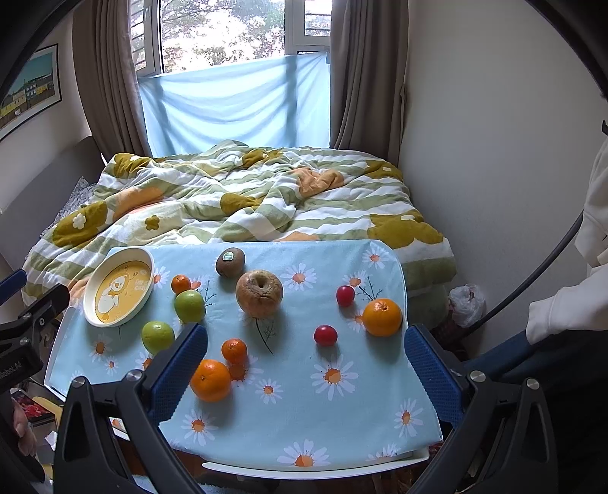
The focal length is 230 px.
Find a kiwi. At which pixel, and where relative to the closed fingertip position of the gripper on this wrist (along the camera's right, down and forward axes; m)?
[230, 262], offset (-0.129, -0.032, 0.264)

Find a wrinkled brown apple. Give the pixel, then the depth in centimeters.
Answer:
(259, 292), 32.2 centimeters

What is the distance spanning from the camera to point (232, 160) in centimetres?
110.4

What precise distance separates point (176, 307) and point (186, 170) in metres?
0.88

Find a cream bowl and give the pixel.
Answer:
(119, 290)

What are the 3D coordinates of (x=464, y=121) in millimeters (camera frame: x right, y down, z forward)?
(613, -530, 616)

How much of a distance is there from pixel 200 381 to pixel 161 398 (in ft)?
0.73

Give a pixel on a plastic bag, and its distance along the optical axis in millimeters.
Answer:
(466,304), 652 millimeters

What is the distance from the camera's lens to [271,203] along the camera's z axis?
78.3 centimetres

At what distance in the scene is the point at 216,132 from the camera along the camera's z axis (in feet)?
4.46

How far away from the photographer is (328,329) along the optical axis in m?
0.32

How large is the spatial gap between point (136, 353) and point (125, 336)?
0.05m

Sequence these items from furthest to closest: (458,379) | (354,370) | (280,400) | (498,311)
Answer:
(498,311), (354,370), (280,400), (458,379)

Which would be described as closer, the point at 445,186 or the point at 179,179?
the point at 445,186

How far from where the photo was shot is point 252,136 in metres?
1.42

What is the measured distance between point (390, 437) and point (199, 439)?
9.92 inches

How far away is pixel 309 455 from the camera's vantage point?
0.21 metres

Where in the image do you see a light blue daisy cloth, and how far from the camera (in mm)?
(323, 418), 253 mm

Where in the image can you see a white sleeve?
(570, 304)

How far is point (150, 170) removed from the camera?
2.848 feet

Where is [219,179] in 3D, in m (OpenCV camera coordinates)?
(-0.422, -0.397, 1.053)

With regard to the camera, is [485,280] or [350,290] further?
[485,280]

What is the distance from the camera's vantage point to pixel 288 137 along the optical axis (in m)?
1.45
